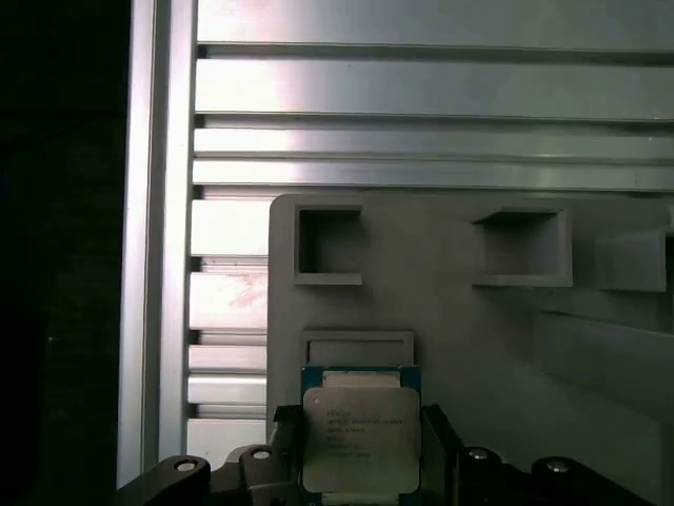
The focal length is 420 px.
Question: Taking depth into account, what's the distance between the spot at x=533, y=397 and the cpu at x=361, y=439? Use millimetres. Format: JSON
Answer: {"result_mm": 119}

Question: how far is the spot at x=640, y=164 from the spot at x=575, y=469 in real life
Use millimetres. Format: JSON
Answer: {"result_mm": 199}

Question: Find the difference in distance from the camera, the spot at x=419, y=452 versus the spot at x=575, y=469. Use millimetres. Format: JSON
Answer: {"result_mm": 45}

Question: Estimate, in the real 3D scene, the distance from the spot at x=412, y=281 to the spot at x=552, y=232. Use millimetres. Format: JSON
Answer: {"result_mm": 71}

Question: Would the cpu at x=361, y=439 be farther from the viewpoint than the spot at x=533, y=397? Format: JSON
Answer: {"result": false}

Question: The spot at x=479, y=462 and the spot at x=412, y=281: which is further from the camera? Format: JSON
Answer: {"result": "spot at x=412, y=281"}

